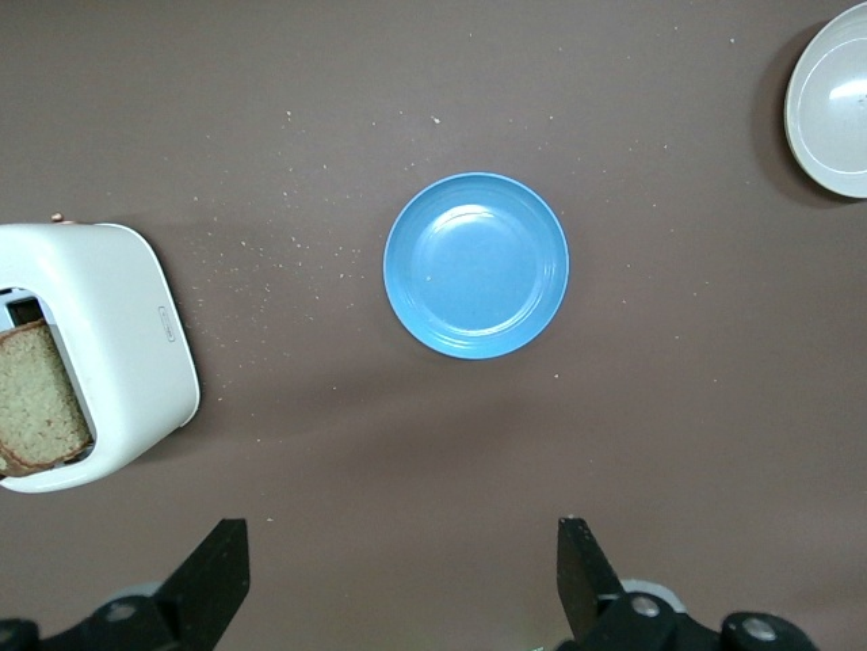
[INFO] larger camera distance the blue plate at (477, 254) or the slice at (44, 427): blue plate
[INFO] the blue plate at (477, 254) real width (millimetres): 197
